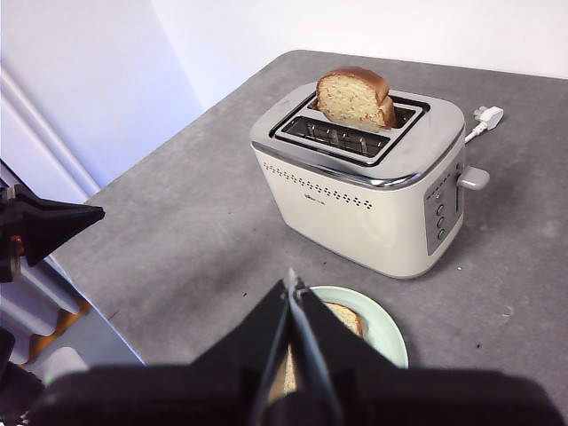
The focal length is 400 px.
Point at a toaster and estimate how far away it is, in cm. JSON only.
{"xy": [355, 196], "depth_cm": 42.3}
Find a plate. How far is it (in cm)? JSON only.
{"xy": [386, 329], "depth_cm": 47.2}
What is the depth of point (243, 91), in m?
1.011
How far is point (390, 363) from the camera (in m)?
0.080
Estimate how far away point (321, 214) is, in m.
0.506
